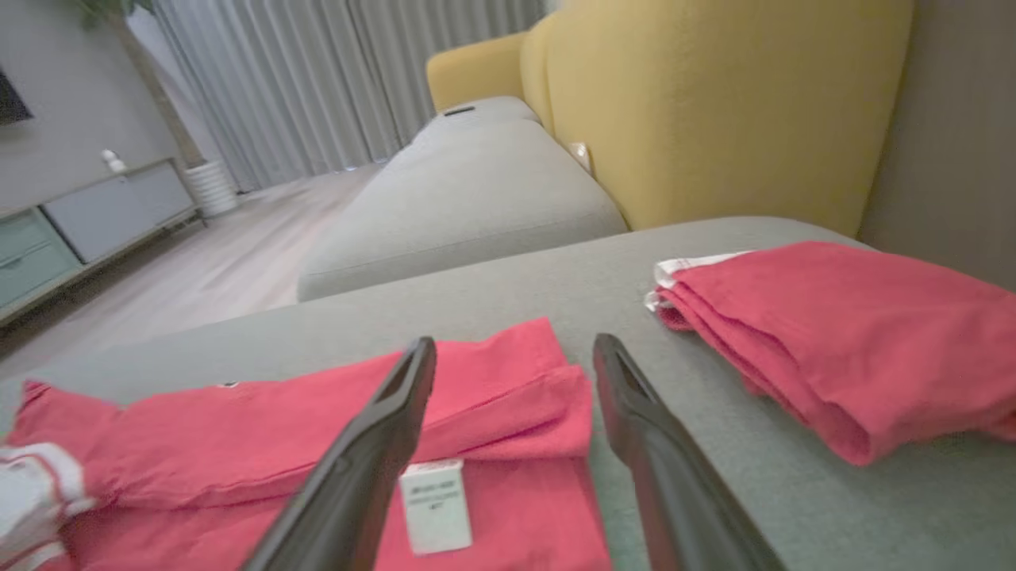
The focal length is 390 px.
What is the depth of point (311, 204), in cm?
264.6
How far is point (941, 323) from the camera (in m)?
0.168
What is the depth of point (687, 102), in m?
0.458
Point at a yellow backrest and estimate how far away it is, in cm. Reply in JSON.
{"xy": [721, 97], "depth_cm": 44.5}
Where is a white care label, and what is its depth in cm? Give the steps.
Pixel: (439, 528)
Endpoints: (405, 511), (466, 503)
Size in the image = √((466 − 405)² + (511 − 503)²) = 62 px
True size ≈ 2.6 cm
Depth = focal length × true size / size in the image = 390 × 2.6 / 62 = 16.4 cm
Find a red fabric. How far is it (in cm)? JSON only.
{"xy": [862, 334], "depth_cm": 17.2}
